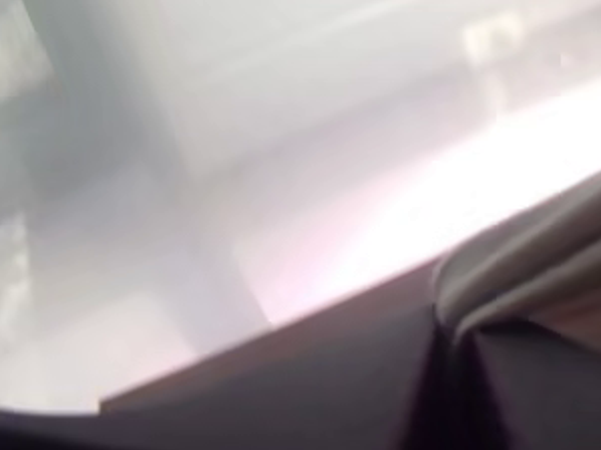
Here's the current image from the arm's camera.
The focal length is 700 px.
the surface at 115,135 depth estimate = 29.1 in
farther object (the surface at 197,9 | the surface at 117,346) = The surface at 117,346
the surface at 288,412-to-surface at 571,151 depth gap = 31.2 in
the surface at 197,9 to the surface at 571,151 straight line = 19.9 in
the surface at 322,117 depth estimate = 30.3 in
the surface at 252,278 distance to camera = 34.2 in
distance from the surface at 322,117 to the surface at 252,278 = 8.9 in
